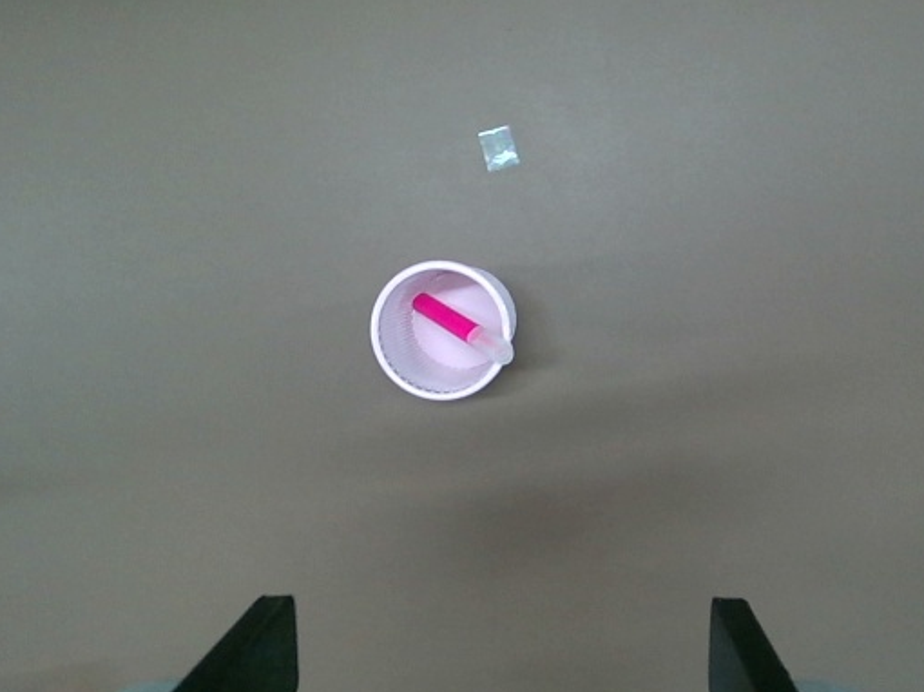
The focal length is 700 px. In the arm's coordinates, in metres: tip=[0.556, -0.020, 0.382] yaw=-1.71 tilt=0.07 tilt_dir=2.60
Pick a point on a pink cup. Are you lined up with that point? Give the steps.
Pink cup: at (392, 361)
Going straight down, the gripper lands at: (550, 355)
Error right in the image ≈ -0.101 m
Error up in the image ≈ 0.012 m
Image right, in the arm's axes = (cos(yaw), sin(yaw)) = (cos(-1.71), sin(-1.71)) = (-0.139, -0.990)
Image up, in the arm's axes = (-sin(yaw), cos(yaw)) = (0.990, -0.139)
Move = error right × image right + error up × image up = -0.101 × (-0.139, -0.990) + 0.012 × (0.990, -0.139) = (0.026, 0.098) m
New position = tip + move = (0.556, -0.020) + (0.026, 0.098) = (0.582, 0.078) m
Length of the move = √(0.026² + 0.098²) = 0.101 m
Lined up (within 0.02 m)? 0.101 ≥ 0.02, so no
